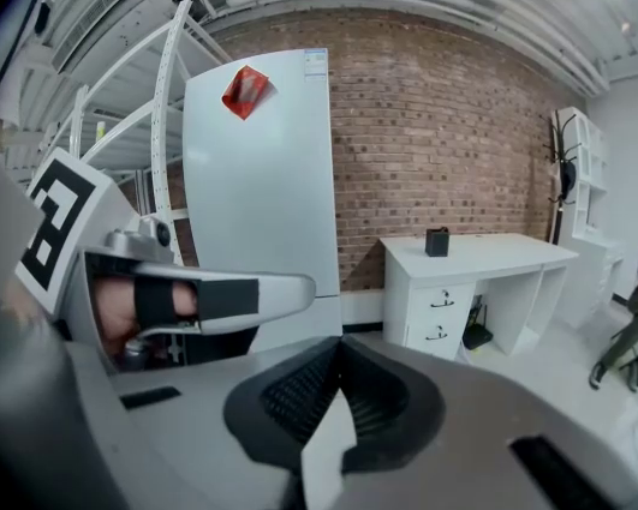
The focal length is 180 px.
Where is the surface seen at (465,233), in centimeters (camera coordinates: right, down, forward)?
(107.7, -14.9, 108.4)

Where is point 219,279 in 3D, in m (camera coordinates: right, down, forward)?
(-0.050, 0.012, 0.088)

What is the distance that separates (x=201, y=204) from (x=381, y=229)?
3.287 feet

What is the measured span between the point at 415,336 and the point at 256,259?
2.486ft

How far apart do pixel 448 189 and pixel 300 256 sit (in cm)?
112.2

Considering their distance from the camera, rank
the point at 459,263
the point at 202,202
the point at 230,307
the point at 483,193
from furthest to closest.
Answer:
the point at 483,193 → the point at 459,263 → the point at 202,202 → the point at 230,307

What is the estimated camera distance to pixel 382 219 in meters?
1.121

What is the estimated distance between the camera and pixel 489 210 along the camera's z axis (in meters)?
1.006

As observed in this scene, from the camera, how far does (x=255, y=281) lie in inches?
3.92

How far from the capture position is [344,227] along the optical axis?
1.163 metres

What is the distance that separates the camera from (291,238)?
57.6 centimetres

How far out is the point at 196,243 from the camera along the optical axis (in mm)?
614

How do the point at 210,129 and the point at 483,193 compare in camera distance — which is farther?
the point at 483,193

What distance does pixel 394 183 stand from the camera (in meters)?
1.041

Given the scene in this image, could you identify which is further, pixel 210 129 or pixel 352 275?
pixel 352 275

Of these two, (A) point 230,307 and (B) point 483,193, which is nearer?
(A) point 230,307

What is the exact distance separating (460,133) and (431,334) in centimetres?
130.8

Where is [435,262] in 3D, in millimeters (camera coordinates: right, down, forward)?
(492, 36, 679)

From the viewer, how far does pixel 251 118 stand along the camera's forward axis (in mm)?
466

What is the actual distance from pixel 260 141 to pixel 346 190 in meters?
0.699

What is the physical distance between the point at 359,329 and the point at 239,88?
1536 millimetres

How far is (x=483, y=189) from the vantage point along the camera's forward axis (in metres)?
0.966

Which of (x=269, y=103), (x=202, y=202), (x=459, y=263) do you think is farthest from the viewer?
(x=459, y=263)
